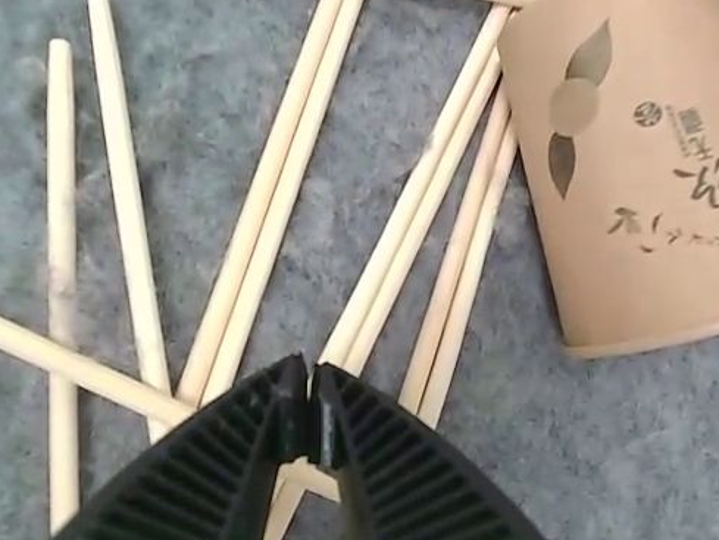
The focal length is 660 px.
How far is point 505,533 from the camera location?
8.6 centimetres

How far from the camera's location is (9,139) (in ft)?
0.476

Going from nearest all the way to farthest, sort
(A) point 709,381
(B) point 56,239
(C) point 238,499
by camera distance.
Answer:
(C) point 238,499, (B) point 56,239, (A) point 709,381

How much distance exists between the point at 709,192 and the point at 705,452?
111 millimetres

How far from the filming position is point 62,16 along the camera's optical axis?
0.153m

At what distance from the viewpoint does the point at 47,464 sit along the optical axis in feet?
0.458

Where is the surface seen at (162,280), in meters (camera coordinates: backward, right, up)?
(-0.154, -0.046, -0.002)

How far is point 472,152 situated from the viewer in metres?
0.194

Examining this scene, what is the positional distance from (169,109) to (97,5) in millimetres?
28

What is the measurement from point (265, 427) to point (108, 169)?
0.254 feet

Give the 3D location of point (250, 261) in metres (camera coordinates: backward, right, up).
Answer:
(-0.161, -0.026, 0.002)

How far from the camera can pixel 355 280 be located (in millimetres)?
172

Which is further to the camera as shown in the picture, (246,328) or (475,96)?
(475,96)

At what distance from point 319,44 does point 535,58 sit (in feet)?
0.184

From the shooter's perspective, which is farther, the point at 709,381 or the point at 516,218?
the point at 709,381

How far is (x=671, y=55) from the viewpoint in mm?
148

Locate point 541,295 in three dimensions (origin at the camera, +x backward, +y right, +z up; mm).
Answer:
(-196, 54, -7)

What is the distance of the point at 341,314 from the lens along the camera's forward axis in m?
0.169

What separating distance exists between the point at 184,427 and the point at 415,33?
134 millimetres

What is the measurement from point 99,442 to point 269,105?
0.090m

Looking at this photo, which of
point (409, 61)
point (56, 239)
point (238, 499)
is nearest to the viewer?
point (238, 499)

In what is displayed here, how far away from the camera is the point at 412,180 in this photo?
0.596 feet
